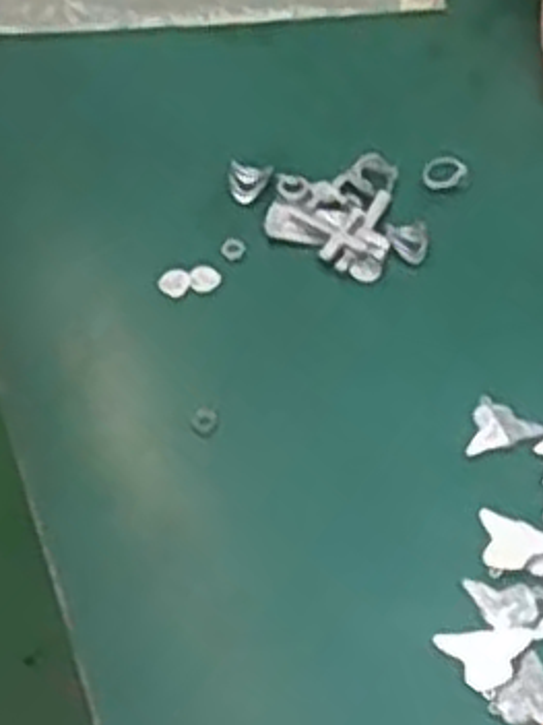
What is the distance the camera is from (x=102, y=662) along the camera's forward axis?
58.9 cm

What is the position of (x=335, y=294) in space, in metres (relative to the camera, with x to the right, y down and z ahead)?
(0.030, -0.032, 0.601)

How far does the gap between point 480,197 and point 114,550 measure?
9.85 inches

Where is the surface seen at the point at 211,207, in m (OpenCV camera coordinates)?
(-0.030, -0.077, 0.627)

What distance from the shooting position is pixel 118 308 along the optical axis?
605 mm

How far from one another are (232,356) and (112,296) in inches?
2.68

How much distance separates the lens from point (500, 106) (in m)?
0.672

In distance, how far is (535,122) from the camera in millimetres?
665

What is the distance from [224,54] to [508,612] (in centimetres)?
36.5

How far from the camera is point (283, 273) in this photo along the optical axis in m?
0.609

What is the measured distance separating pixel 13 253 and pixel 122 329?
7.2cm

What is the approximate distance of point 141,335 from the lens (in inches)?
23.60

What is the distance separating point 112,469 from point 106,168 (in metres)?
0.161

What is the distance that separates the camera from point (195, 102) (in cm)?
67.3

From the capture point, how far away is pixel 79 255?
617mm

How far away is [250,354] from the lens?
1.926 ft

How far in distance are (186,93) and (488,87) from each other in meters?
0.161

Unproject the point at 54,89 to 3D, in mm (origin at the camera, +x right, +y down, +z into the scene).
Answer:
(-118, -148, 687)
